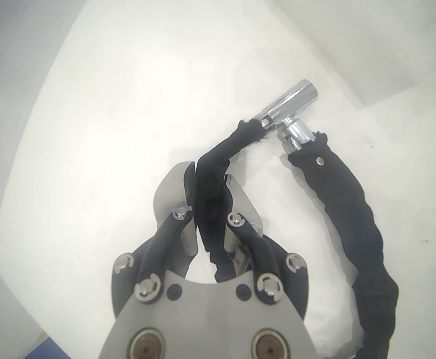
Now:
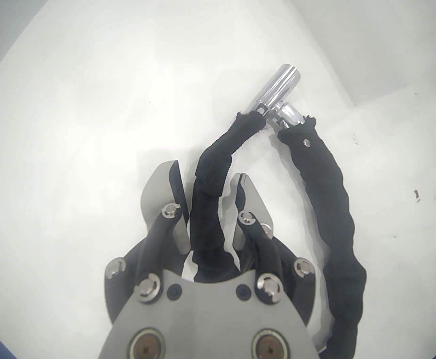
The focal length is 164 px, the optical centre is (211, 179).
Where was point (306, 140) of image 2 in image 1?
[318, 159]
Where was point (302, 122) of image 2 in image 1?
[313, 139]
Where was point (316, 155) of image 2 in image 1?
[333, 174]
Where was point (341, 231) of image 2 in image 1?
[368, 249]
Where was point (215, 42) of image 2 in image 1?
[214, 71]
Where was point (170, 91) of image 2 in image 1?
[179, 126]
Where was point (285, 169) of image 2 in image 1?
[302, 188]
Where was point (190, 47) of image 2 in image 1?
[191, 80]
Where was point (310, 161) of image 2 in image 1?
[326, 181]
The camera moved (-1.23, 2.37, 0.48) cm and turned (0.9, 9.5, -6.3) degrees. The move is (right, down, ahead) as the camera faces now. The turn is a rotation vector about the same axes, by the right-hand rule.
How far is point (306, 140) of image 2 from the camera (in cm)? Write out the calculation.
In image 1: (318, 159)
Lens distortion: small
Corrected for the turn = (318, 159) rotated by (-0.9, -9.5, 6.3) degrees = (284, 173)
Parallax in y = 173 - 140 = 33 px
Pixels from centre = 173 - 179 = -6 px
Depth = (focal length × move down - pixels from centre × move ahead) / parallax = (164 × 2.37 - (-6) × 0.48) / 33 = (388.68 - (-2.88)) / 33 = 391.56 / 33 = 11.9 cm
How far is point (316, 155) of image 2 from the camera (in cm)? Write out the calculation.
In image 1: (333, 174)
Lens distortion: small
Corrected for the turn = (333, 174) rotated by (-0.9, -9.5, 6.3) degrees = (295, 188)
Parallax in y = 188 - 155 = 33 px
Pixels from centre = 188 - 179 = 9 px
Depth = (focal length × move down - pixels from centre × move ahead) / parallax = (164 × 2.37 - 9 × 0.48) / 33 = (388.68 - 4.32) / 33 = 384.36 / 33 = 11.6 cm
